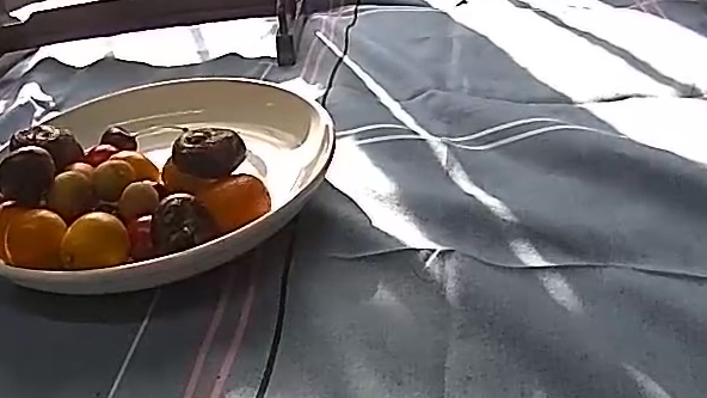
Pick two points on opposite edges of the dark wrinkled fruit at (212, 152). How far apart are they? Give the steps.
Physical size ≈ 4.3 cm
Edges: (171, 152), (246, 152)
Apparent size = 246 − 171 = 75 px
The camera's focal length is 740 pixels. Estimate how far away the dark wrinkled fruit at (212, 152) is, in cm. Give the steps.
Depth = focal length × physical size ÷ apparent size = 740 × 4.3 ÷ 75 = 42.4 cm
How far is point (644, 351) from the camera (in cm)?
30.2
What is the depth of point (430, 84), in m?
0.59
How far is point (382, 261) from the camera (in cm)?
39.8
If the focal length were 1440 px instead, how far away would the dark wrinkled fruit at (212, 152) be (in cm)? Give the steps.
Depth = focal length × physical size ÷ apparent size = 1440 × 4.3 ÷ 75 = 82.6 cm
